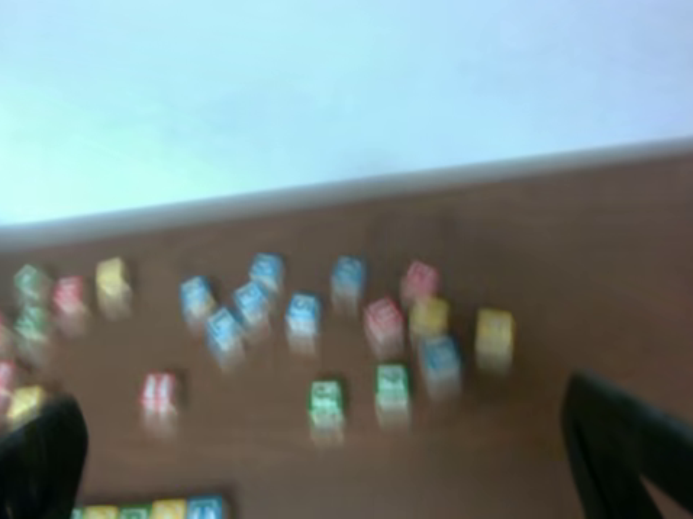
Horizontally, the yellow-faced cube at (432, 309) is offset from the gripper to the right.
In the gripper's forward direction, the gap from the tips to the yellow-faced cube at (432, 309) measures 0.34 meters.
